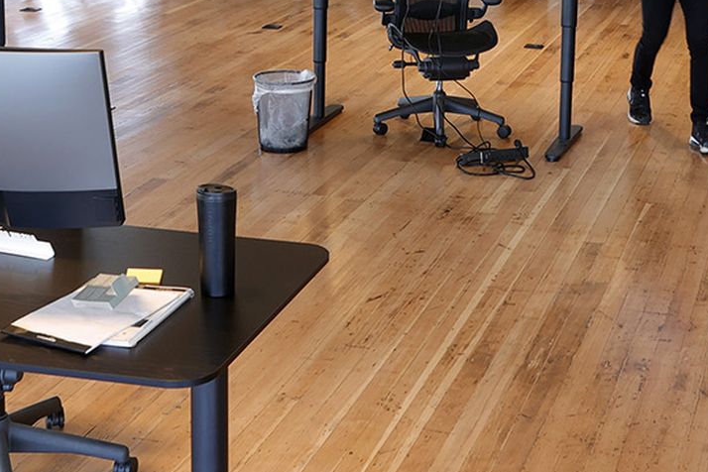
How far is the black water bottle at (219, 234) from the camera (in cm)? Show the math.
Opposite edges: (216, 183), (216, 299)
True size ≈ 20.8 cm
Apparent size = 299 - 183 = 116 px
Focal length ≈ 1480 px
Depth = focal length × true size / apparent size = 1480 × 20.8 / 116 = 265.4 cm
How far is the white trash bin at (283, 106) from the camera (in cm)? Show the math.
Opposite edges: (283, 69), (283, 153)
True size ≈ 35.5 cm
Apparent size = 153 - 69 = 84 px
Depth = focal length × true size / apparent size = 1480 × 35.5 / 84 = 625.5 cm
